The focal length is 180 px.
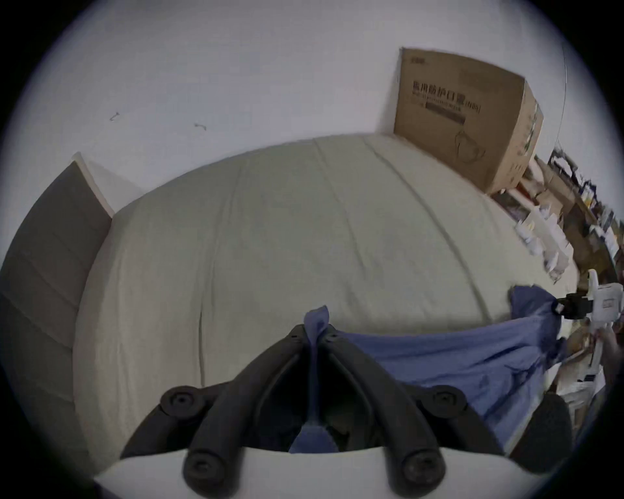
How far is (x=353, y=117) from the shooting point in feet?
2.351

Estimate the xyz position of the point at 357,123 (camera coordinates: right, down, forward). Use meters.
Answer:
(0.219, -0.618, 0.748)

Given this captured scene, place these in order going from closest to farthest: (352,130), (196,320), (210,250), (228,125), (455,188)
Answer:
1. (196,320)
2. (210,250)
3. (455,188)
4. (228,125)
5. (352,130)

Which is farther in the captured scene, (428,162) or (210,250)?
(428,162)

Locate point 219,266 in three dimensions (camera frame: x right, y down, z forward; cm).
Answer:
(-17.8, 3.0, 32.4)

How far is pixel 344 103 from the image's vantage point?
2.146 ft

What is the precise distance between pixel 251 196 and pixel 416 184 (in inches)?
18.84

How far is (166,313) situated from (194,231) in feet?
0.683

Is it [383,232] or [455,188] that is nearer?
[383,232]

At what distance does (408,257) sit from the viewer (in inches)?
12.57

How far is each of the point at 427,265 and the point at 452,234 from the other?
13.8cm

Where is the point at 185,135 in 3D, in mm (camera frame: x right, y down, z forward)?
(-498, -452, 523)

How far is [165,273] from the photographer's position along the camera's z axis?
1.035ft

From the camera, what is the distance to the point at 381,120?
0.763 m

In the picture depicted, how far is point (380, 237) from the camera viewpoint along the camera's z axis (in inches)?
13.83

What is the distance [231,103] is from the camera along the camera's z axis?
1.675ft

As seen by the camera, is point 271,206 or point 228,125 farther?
point 228,125

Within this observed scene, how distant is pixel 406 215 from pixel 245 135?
67.3 cm

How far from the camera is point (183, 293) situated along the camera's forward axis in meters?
0.288

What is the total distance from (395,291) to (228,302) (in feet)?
0.907

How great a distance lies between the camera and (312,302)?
27.6cm

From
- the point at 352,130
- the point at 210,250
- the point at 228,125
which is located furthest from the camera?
the point at 352,130

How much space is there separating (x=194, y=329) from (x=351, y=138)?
2.874 ft
